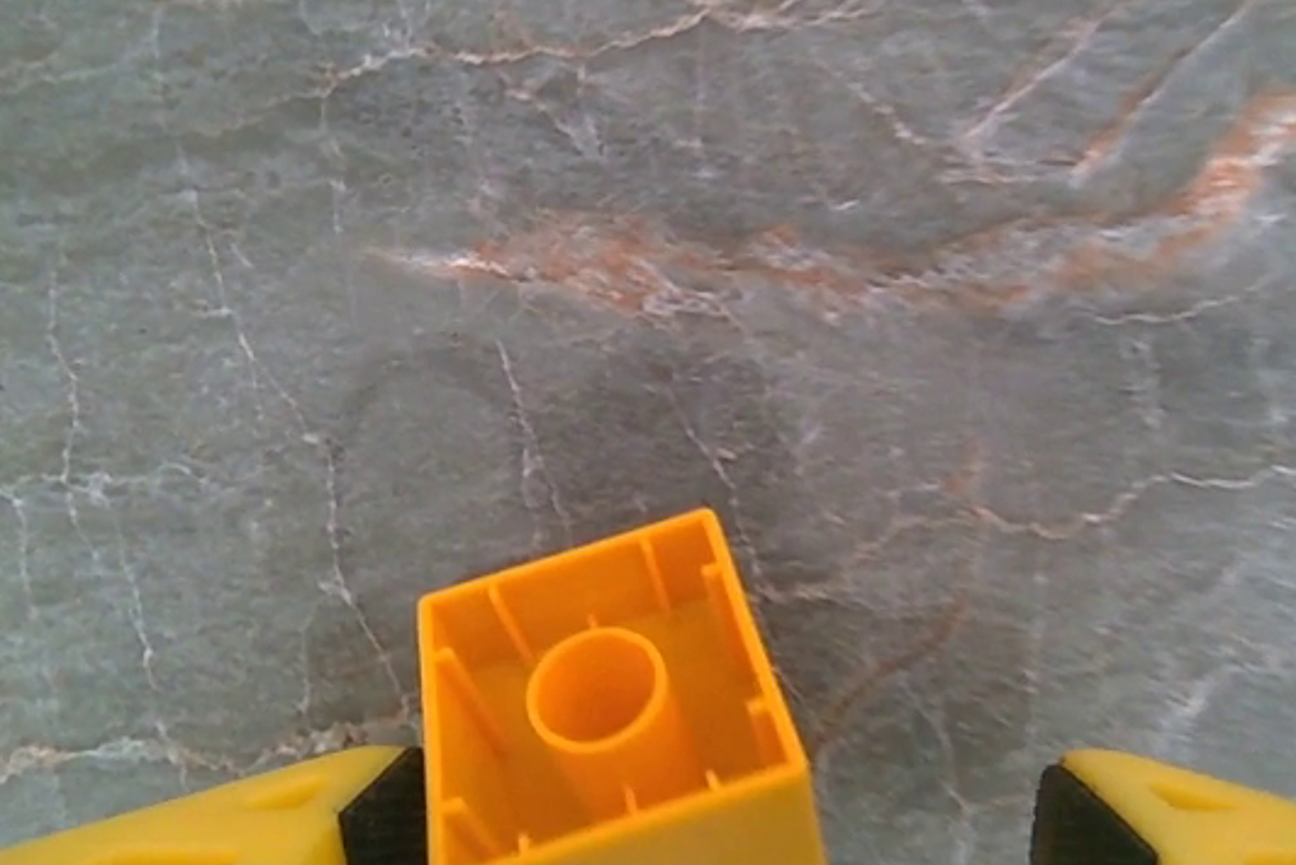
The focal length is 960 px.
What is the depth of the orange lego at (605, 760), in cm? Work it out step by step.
Physical size: about 3.1 cm
Endpoints: (430, 819), (783, 701)
Size in pixels = sqrt((783 - 430)^2 + (819 - 701)^2) = 372 px
Distance = focal length * physical size / size in pixels = 960 * 3.1 / 372 = 8.0 cm
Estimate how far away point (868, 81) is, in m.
0.11
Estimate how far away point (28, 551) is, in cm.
10.2
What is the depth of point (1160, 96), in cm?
11.3
